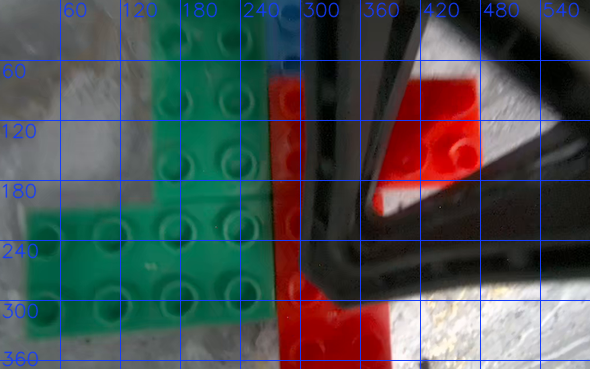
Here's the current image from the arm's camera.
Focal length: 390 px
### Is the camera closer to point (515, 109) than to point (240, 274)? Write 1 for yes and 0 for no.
0

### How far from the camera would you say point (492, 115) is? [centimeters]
14.8 cm.

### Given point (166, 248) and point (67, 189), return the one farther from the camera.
Point (67, 189).

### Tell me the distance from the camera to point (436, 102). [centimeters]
11.1 cm.

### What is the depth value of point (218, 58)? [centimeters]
11.0 cm.

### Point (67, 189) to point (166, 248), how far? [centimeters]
6.1 cm.

